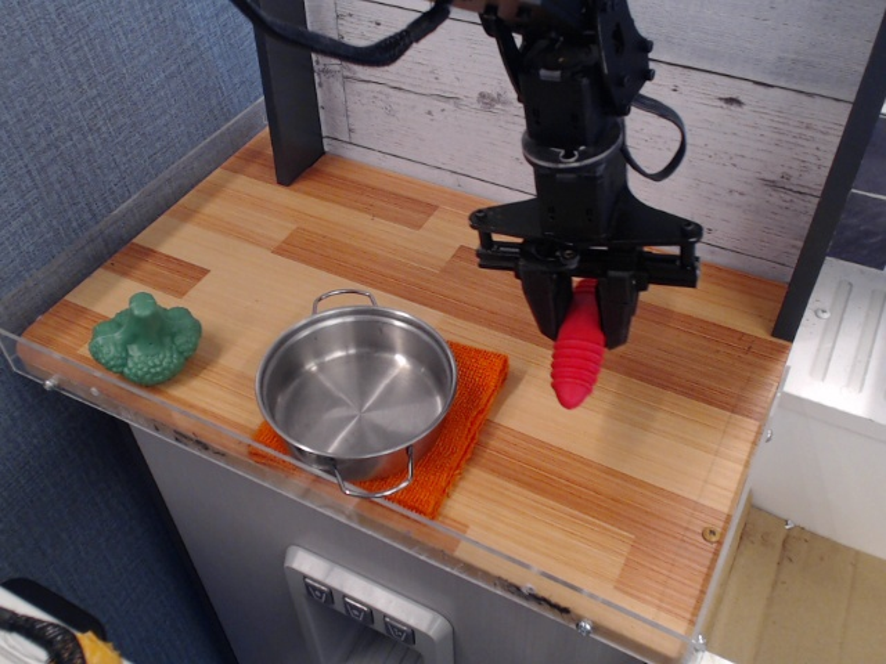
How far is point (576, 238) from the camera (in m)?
0.363
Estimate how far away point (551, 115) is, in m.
0.324
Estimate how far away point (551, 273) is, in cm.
38.4
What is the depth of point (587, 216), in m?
0.353
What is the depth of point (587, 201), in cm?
34.7
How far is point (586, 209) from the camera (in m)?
0.350
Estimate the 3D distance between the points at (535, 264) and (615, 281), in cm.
3.7
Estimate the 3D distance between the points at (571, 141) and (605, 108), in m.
0.018
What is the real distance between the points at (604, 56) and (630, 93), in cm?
3.2
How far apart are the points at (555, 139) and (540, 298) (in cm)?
8.6
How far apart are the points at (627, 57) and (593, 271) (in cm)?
10.2
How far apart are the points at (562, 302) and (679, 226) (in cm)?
7.6
